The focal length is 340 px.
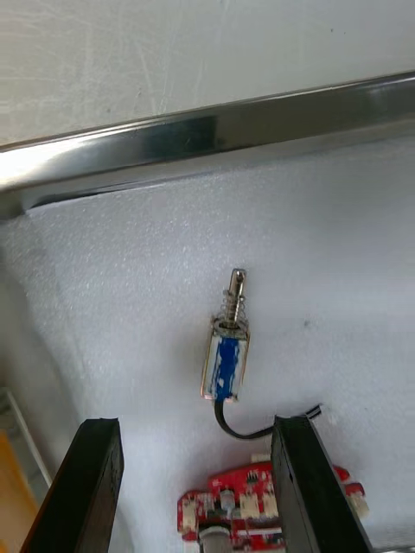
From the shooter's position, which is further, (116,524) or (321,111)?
(116,524)

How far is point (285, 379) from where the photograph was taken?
0.501 feet

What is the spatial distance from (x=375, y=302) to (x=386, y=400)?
5.3 cm

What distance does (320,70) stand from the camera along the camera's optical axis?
0.378 feet

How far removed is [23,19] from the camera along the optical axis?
10.6 centimetres

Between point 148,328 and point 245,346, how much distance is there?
0.040 metres

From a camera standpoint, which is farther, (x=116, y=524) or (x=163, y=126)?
(x=116, y=524)

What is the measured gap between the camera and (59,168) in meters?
0.092

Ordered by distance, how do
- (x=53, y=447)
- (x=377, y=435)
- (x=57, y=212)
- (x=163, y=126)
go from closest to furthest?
(x=163, y=126)
(x=57, y=212)
(x=53, y=447)
(x=377, y=435)

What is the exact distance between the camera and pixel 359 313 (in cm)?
14.4

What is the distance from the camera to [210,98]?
0.116m

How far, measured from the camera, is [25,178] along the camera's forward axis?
0.093 metres

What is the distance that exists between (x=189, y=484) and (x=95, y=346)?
0.298ft

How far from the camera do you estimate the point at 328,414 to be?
16.1 cm

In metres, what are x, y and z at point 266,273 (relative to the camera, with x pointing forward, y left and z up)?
(0.136, -0.027, -0.002)

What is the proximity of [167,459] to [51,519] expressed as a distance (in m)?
0.102

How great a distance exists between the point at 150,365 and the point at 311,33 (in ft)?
0.454

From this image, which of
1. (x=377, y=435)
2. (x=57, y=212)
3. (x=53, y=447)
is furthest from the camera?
(x=377, y=435)

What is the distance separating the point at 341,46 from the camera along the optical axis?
113mm

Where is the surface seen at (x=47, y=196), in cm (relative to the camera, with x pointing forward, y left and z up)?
(11.3, 5.1, 2.4)

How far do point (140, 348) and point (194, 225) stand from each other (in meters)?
0.057

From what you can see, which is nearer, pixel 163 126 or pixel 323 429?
pixel 163 126

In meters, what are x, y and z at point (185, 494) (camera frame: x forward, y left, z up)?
(0.158, 0.006, -0.107)
